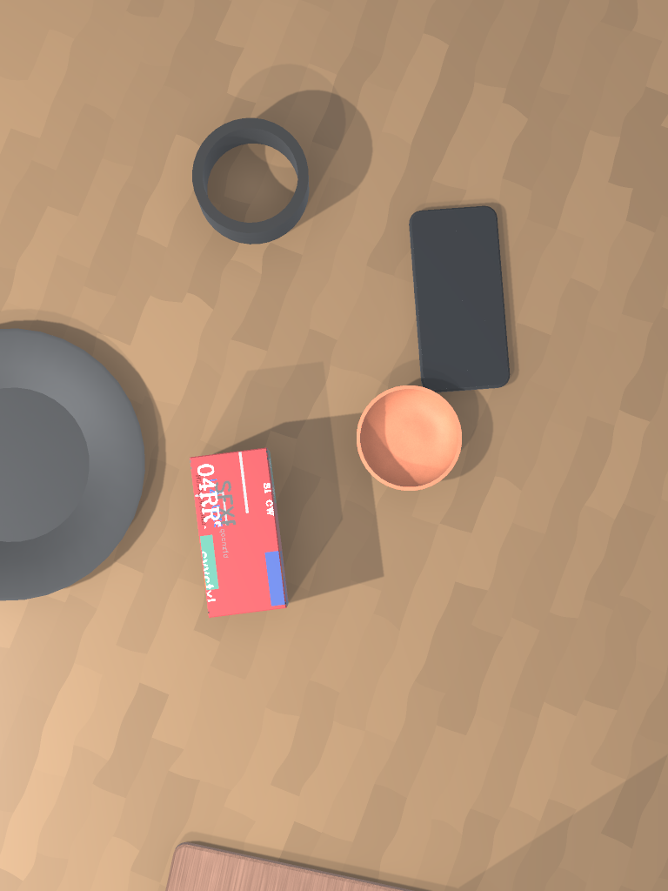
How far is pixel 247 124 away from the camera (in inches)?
47.08

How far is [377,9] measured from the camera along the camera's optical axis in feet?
4.102

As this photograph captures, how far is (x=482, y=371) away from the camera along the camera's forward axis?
1.227 meters

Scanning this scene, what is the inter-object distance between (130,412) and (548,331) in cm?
34.8

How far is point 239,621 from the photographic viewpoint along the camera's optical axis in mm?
1223

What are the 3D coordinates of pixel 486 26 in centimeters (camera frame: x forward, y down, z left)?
(125.0, -34.9, -12.7)

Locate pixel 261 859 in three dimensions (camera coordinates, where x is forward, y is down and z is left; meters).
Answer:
(1.207, 0.333, 0.058)

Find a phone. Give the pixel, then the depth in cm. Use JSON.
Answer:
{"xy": [459, 298], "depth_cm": 123.0}

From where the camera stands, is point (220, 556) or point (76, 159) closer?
point (220, 556)

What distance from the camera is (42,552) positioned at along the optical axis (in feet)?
3.991

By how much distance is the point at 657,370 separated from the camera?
4.056 feet

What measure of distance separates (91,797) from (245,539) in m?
0.255

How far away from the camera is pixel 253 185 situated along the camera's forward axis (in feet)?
4.075

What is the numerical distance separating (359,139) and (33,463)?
1.242 ft

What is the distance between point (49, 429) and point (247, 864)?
38.6 centimetres

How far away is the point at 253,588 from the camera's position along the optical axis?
1154 millimetres

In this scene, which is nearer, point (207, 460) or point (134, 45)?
point (207, 460)
